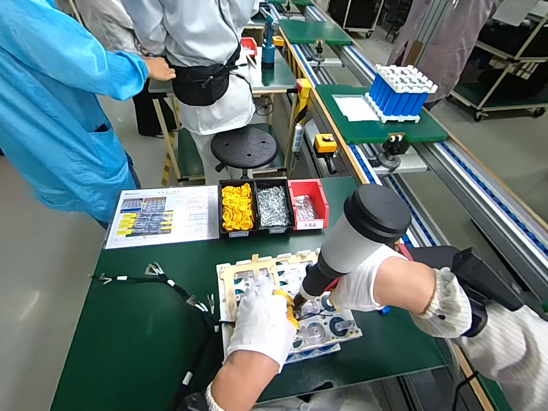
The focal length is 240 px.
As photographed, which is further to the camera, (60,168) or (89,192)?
(89,192)

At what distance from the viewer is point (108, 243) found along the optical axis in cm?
66.0

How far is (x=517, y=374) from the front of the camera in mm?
261

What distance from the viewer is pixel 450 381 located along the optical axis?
0.54m

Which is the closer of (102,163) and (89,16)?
(102,163)

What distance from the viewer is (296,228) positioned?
70.6cm

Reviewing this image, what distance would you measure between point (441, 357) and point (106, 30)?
7.270 feet

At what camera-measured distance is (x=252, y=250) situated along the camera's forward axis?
70.2 cm

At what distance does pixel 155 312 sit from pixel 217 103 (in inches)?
34.10

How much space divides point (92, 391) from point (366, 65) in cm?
209.4

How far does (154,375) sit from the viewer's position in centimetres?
49.5

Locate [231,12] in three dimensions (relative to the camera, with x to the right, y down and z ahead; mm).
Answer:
(-151, -693, 876)

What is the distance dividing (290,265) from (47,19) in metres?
0.76

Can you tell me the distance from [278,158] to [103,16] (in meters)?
1.36

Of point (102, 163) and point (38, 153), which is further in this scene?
point (102, 163)

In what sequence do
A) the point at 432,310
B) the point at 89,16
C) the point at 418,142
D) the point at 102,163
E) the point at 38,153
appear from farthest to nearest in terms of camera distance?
1. the point at 89,16
2. the point at 418,142
3. the point at 102,163
4. the point at 38,153
5. the point at 432,310

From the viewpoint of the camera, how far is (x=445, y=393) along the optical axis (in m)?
0.56

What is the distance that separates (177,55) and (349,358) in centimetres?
113.7

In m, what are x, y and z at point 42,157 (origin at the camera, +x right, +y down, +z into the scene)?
(-0.692, -0.143, 0.730)

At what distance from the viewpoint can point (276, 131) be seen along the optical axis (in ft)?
6.95

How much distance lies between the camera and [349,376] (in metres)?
0.54

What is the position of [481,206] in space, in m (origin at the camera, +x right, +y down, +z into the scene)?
(0.763, 0.004, 0.900)

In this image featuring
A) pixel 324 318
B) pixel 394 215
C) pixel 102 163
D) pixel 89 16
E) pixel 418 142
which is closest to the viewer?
pixel 394 215
